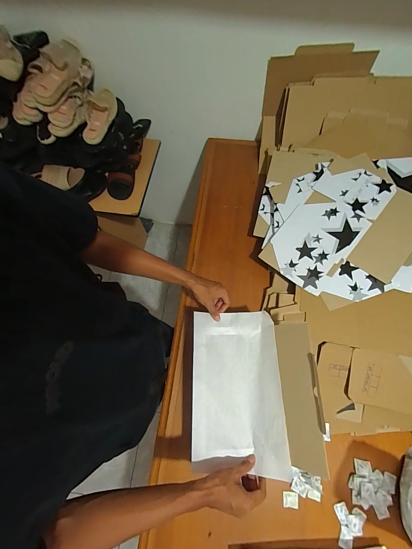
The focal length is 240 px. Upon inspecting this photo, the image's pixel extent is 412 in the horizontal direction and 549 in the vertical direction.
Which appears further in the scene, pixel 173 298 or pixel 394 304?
pixel 173 298

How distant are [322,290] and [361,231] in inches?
8.24

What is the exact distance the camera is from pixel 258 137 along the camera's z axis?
3.248 ft

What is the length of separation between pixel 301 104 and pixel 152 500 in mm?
1111

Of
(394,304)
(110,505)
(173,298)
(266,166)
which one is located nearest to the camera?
(110,505)

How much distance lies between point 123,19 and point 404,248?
41.23 inches

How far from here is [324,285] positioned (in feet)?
2.164

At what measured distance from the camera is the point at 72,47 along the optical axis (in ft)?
2.302

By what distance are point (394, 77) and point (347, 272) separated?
612mm

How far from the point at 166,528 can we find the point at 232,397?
0.353 m

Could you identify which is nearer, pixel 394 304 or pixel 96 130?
pixel 394 304

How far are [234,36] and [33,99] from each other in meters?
0.594

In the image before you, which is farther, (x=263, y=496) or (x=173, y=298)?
(x=173, y=298)

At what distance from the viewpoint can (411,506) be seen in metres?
0.427

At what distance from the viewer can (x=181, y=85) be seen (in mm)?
890

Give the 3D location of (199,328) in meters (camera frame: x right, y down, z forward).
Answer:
(-0.017, 0.136, 0.596)

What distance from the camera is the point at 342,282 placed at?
657mm

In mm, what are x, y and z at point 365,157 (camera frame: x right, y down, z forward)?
(496, -363, 732)

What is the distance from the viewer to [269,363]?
561 mm

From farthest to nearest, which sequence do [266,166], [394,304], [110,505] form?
[266,166]
[394,304]
[110,505]

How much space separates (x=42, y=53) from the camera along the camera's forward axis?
25.94 inches

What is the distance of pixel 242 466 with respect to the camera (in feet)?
1.559

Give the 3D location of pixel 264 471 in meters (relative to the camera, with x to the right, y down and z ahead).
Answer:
(0.119, 0.401, 0.480)
